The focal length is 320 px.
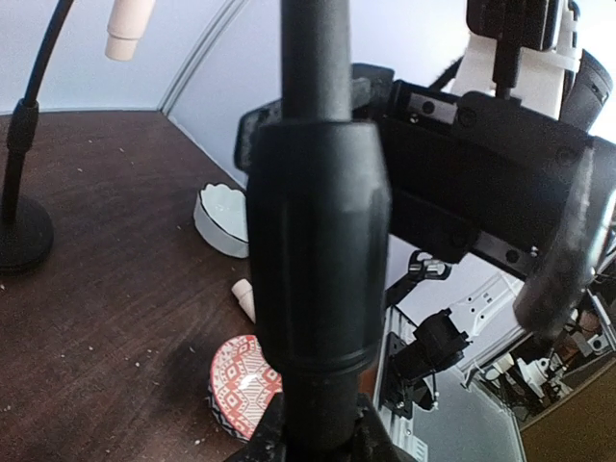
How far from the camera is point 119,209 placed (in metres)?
0.377

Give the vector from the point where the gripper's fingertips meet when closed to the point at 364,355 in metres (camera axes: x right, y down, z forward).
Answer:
(0.007, -0.034, -0.042)

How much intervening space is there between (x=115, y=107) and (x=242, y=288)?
0.490 meters

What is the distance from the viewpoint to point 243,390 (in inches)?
12.12

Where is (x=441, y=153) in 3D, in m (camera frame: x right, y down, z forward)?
(0.049, -0.034, 0.119)

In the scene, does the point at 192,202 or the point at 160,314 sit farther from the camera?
the point at 192,202

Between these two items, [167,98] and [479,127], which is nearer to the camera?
[479,127]

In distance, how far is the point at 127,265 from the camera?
328 millimetres

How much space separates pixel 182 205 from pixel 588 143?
0.507 m

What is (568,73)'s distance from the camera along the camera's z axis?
118mm

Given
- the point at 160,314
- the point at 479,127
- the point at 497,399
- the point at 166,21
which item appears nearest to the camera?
the point at 479,127

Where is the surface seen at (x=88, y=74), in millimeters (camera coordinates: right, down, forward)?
(-417, -303, 437)

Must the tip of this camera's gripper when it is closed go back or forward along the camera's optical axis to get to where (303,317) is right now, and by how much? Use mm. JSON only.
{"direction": "back", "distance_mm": 47}

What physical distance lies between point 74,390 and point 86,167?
0.319m

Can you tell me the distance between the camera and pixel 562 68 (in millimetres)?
117

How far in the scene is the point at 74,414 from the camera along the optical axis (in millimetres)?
181

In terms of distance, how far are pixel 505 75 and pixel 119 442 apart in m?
0.334

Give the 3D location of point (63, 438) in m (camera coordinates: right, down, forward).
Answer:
(-0.191, 0.149, 0.160)

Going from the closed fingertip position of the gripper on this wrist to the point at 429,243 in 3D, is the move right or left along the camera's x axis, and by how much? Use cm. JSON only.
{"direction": "right", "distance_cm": 4.4}

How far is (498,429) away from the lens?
625 millimetres

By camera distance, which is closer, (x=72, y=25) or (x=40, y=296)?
(x=40, y=296)

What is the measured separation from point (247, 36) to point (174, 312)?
2.040ft

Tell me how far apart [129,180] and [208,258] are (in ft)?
0.577

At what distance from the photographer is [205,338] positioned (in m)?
0.337

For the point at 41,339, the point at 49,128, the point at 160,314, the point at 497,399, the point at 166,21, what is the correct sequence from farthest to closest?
the point at 497,399, the point at 166,21, the point at 49,128, the point at 160,314, the point at 41,339

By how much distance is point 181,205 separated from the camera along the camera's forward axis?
482 millimetres

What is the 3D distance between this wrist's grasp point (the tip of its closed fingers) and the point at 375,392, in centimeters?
42.3
